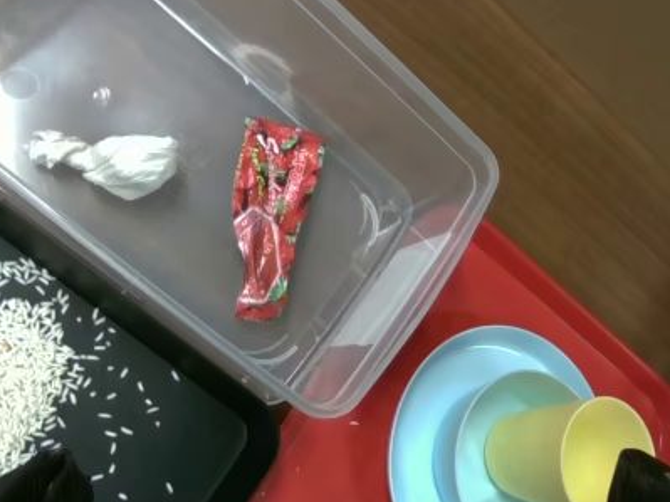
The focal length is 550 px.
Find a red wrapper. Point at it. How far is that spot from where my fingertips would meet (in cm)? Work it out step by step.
Where the fingertips would meet: pixel (345, 478), depth ≈ 9.5 cm
Red wrapper: pixel (279, 163), depth ≈ 35.8 cm
Ahead = object depth - fingertip depth = 35.8 - 9.5 = 26.3 cm
Right of the fingertips ≈ -4.6 cm
Down from the fingertips ≈ -11.4 cm
Total distance = √(ahead² + right² + down²) = √(26.3² + (-4.6)² + (-11.4)²) = 29.0 cm
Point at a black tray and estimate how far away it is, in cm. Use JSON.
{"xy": [209, 450], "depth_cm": 31.9}
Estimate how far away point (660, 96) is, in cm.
55.3
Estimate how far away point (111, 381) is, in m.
0.31
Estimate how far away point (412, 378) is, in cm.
36.1
